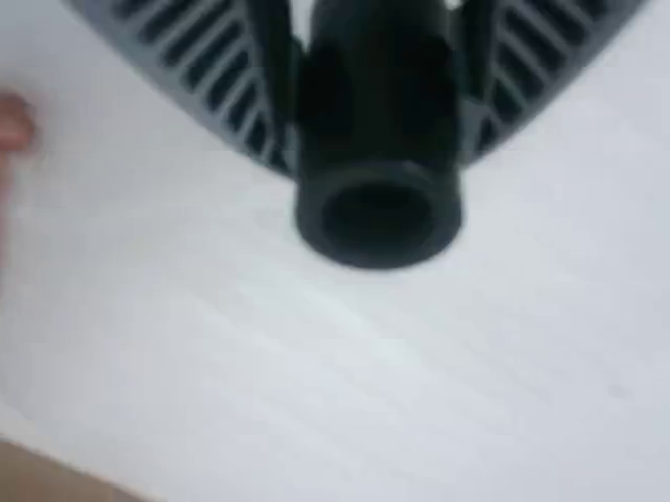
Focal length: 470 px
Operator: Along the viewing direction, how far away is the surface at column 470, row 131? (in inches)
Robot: Around 2.9 inches
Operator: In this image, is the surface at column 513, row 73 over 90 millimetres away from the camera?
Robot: Nope
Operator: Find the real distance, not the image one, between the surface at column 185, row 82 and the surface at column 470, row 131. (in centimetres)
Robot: Around 4.2 centimetres
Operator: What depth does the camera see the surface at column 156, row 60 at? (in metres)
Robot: Around 0.059 metres
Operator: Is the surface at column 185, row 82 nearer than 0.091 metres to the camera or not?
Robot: Yep
